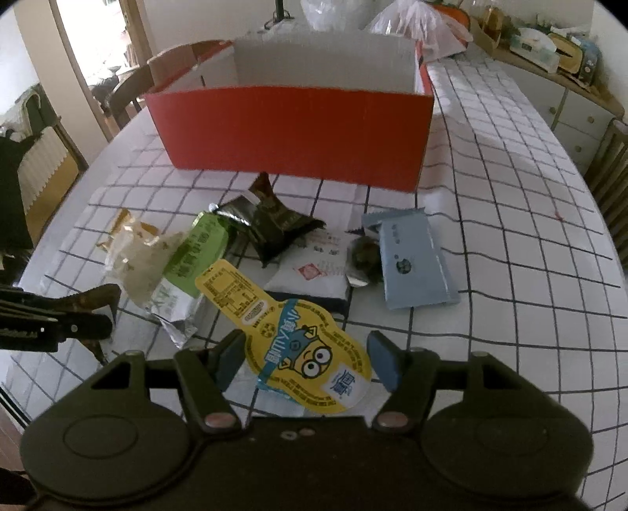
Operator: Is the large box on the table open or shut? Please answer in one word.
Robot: Open
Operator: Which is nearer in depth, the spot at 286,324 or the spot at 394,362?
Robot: The spot at 394,362
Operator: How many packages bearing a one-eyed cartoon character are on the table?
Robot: One package
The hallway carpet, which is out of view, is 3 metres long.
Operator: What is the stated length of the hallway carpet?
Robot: 3 metres
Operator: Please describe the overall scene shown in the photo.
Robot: A table covered with a white, grid-patterned cloth holds a small pile of assorted wrapped packets. A large box stands behind them, with plastic bags further back. Dark gripper parts are visible in the foreground, and furniture can be seen in the background of the room.
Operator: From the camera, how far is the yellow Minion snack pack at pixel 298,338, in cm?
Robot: 14.4 centimetres
